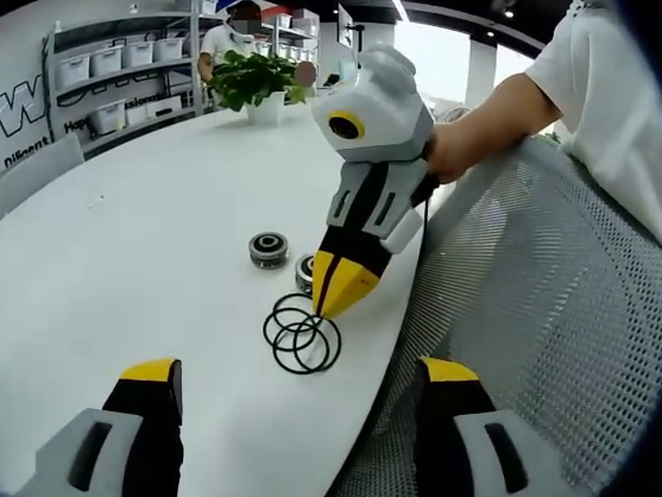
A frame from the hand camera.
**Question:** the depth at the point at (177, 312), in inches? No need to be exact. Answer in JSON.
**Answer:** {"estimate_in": 8}

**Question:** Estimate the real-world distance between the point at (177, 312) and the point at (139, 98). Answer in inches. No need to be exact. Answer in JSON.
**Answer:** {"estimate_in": 115}

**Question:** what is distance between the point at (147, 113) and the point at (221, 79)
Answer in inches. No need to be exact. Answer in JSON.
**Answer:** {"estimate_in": 73}

